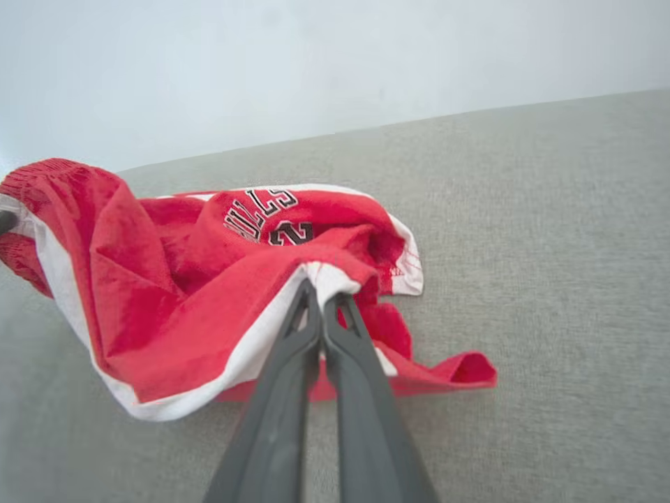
If I'm looking through this camera, how far away is the garment at (181,280)? Reply in plain English. -> Measured from the camera, the garment at (181,280) is 8.4 in away.
Distance of the spot at pixel (35,126) from the lens? Reply in plain English. -> From where the picture was taken, the spot at pixel (35,126) is about 34.3 in away.
Find the depth of the spot at pixel (107,226). Reply in plain English. -> The picture puts the spot at pixel (107,226) at a depth of 7.6 in.
